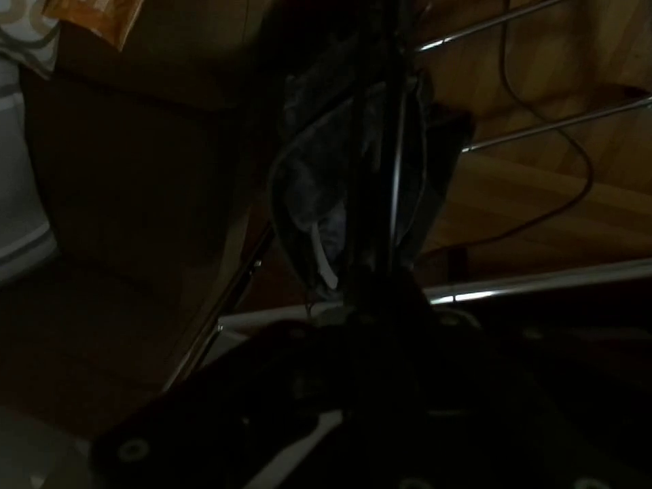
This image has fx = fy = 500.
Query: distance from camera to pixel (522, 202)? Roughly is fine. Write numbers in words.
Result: one hundred thirty-five centimetres
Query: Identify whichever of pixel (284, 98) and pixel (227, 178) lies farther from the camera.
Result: pixel (227, 178)
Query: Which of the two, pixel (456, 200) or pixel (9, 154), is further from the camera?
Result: pixel (456, 200)
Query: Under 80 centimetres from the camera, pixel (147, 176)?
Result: nope
